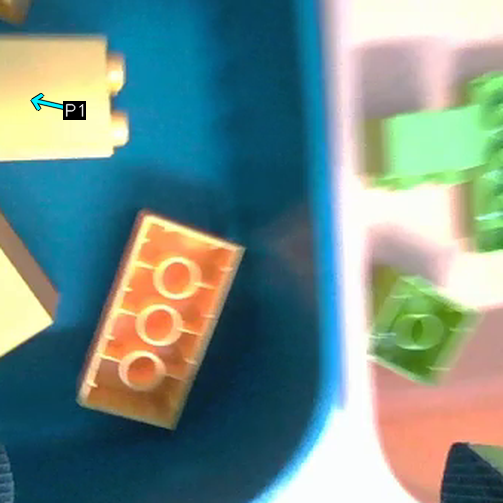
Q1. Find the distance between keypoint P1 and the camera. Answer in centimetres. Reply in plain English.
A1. From where the picture was taken, keypoint P1 is about 15.2cm away.

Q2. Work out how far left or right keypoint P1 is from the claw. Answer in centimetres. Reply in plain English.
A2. Centering the tool tip on keypoint P1 calls for a sideways translation of 5.2cm left.

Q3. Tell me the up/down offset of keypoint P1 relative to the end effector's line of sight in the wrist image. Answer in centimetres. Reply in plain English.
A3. Relative to where the jaws point in the wrist view, keypoint P1 is 4.1cm up.

